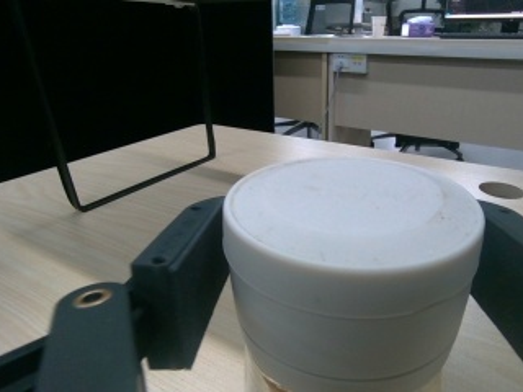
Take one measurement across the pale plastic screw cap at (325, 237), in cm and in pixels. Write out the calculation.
Real size ≈ 5.3 cm
Endpoints: (226, 237), (481, 237)
Size in the image = 481 - 226 = 255 px
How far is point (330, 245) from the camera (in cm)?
6.7
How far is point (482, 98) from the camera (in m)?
1.41
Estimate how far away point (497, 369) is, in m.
0.16
